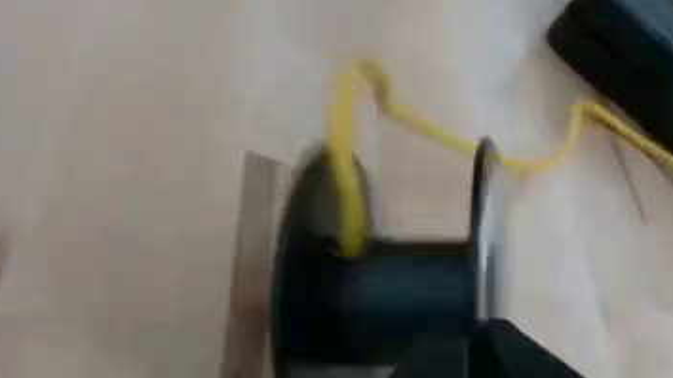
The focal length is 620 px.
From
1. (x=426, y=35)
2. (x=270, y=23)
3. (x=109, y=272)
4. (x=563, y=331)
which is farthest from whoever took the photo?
(x=426, y=35)

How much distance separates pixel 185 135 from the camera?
176 millimetres

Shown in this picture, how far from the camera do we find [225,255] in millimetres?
158

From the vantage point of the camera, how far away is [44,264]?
13.9 cm

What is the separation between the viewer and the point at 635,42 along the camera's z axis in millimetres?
290

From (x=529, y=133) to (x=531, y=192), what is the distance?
3.5 centimetres

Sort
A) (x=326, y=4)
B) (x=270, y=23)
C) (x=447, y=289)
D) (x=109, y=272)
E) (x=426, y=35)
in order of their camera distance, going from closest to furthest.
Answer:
(x=447, y=289)
(x=109, y=272)
(x=270, y=23)
(x=326, y=4)
(x=426, y=35)

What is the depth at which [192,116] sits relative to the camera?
18.1 centimetres

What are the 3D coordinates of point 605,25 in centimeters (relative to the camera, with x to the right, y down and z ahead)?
(13.2, -8.1, 29.4)

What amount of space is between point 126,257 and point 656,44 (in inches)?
10.33

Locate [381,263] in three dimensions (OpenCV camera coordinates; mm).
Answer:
(9, 15, 123)

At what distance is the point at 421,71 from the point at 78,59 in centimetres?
12.4

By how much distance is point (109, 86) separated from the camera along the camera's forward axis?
17.5 centimetres

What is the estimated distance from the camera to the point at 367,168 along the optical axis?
0.655 feet

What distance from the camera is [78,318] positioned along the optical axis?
13.4 cm

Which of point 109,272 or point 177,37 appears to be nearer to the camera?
point 109,272

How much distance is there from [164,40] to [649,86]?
231 millimetres

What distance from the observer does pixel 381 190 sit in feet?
0.64

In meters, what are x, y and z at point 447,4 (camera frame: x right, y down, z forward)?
(0.053, -0.085, 0.289)

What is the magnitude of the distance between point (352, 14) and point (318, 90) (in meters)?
0.05

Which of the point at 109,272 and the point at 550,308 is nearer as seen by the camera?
the point at 109,272

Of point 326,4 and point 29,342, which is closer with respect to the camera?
point 29,342

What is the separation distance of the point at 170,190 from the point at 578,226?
0.15 m
